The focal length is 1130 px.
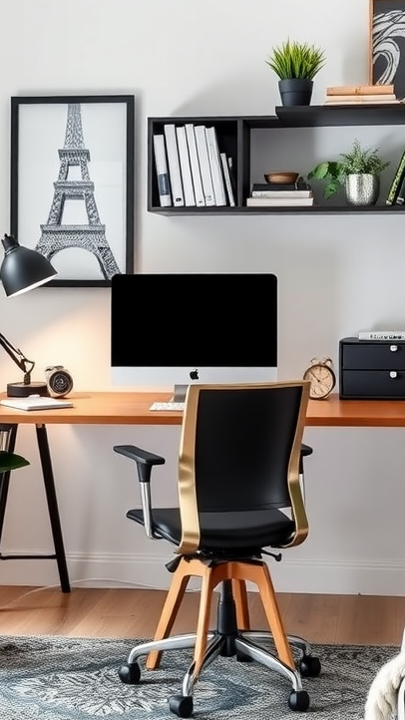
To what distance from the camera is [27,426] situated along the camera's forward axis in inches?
168

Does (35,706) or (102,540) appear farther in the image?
(102,540)

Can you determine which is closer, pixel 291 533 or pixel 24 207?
pixel 291 533

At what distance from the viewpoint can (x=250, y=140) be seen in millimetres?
4052

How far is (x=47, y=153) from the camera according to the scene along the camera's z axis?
414 centimetres

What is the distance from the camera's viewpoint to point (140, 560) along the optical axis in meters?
4.22

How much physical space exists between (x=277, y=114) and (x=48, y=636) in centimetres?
186

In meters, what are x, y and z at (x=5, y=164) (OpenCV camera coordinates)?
(-0.73, -0.72, 4.18)

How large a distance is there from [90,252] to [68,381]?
1.74 feet

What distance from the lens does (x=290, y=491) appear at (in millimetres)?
2995

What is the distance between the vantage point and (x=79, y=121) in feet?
13.5

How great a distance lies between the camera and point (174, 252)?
412 centimetres

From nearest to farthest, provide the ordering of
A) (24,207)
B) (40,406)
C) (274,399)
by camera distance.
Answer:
(274,399) < (40,406) < (24,207)

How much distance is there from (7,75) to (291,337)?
4.67 feet

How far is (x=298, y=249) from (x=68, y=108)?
99cm

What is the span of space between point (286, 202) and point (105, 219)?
71 cm

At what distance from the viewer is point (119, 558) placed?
13.9 feet

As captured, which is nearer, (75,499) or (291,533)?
(291,533)

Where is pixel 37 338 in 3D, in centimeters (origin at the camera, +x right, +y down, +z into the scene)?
(-61, -8, 420)

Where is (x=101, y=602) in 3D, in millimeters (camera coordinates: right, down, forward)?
(-358, 859, 3993)

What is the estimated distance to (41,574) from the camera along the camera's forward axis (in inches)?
167

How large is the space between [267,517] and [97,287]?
141cm

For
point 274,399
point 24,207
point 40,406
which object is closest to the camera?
point 274,399
